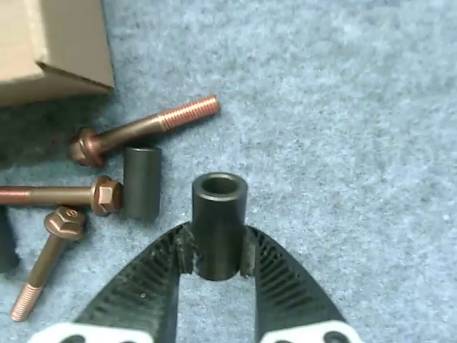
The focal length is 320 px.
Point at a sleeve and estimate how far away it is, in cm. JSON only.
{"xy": [218, 214], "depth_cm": 10.6}
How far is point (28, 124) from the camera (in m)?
0.166
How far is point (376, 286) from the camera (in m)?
0.165
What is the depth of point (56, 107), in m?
0.164
